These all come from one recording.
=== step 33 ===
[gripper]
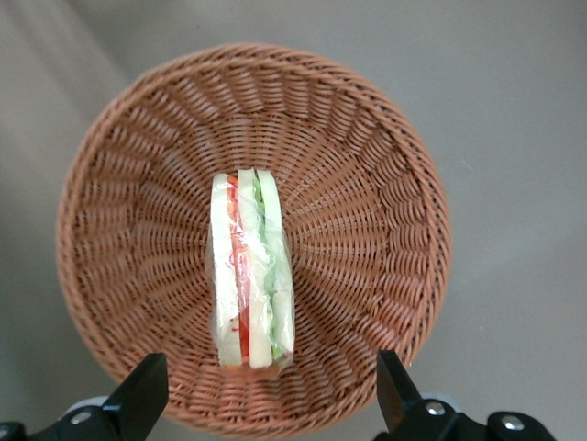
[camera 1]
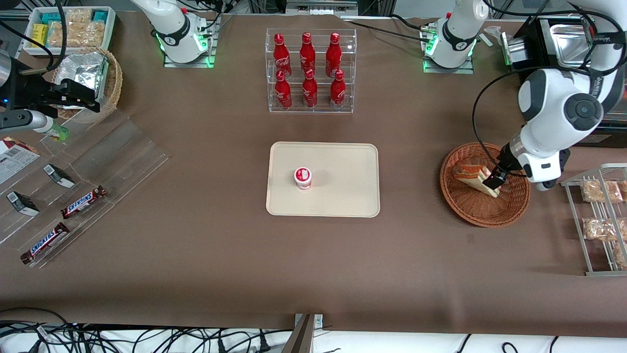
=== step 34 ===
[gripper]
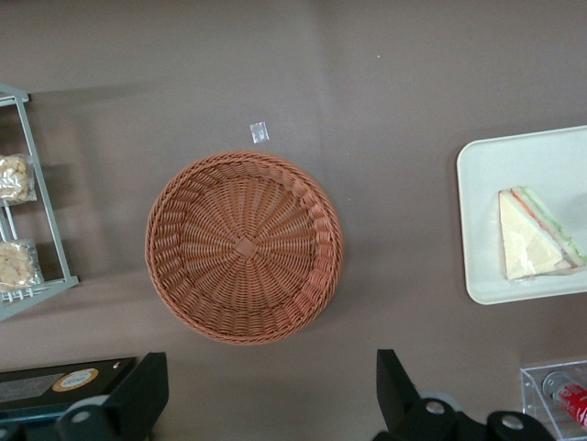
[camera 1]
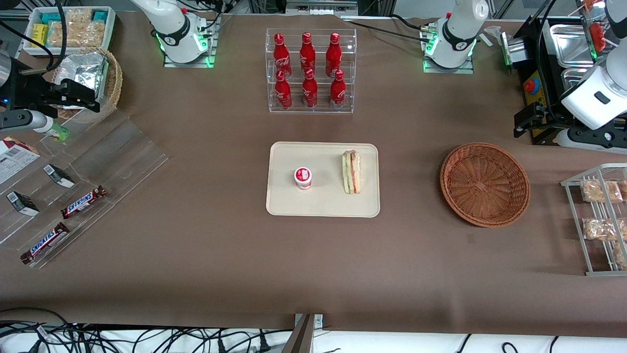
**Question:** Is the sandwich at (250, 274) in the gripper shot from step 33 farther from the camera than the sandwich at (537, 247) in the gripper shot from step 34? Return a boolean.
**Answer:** False

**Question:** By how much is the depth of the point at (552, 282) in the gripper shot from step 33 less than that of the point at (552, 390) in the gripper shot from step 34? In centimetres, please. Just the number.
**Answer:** 25.9

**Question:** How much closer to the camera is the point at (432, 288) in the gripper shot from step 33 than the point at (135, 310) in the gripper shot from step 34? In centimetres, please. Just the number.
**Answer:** 34.0

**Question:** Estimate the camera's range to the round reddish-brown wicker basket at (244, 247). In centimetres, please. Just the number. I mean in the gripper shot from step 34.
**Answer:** 56.8

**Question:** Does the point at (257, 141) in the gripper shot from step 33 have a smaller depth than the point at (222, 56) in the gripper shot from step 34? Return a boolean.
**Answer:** True

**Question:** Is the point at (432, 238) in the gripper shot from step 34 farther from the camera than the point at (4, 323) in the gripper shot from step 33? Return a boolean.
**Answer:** True

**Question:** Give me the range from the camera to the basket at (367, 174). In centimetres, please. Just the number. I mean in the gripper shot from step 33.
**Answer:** 28.6

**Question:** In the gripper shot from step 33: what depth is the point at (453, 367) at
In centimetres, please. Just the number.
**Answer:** 32.0

